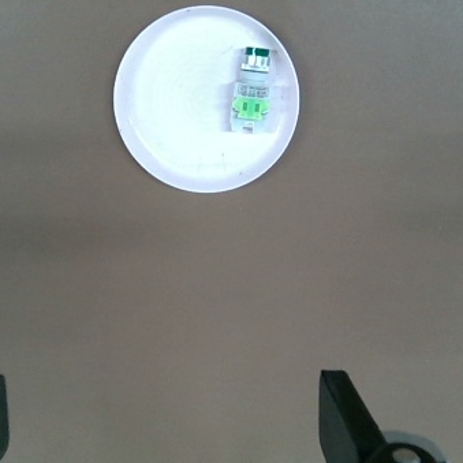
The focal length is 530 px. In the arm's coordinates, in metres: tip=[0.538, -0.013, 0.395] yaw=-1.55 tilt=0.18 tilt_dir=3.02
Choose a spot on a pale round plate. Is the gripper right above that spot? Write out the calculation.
Pale round plate: pixel (178, 68)
Spot straight below the gripper: (199, 142)
Gap right in the picture ≈ -0.020 m
Gap up in the picture ≈ 0.074 m
Picture right, in the arm's axes = (cos(yaw), sin(yaw)) = (cos(-1.55), sin(-1.55)) = (0.021, -1.000)
Picture up, in the arm's axes = (-sin(yaw), cos(yaw)) = (1.000, 0.021)
Move = gap right * picture right + gap up * picture up = -0.020 * (0.021, -1.000) + 0.074 * (1.000, 0.021) = (0.074, 0.022) m
New position = tip + move = (0.538, -0.013) + (0.074, 0.022) = (0.612, 0.009) m
Length of the move = sqrt(0.074^2 + 0.022^2) = 0.077 m
Lined up (within 0.02 m)? 0.077 >= 0.02, so no
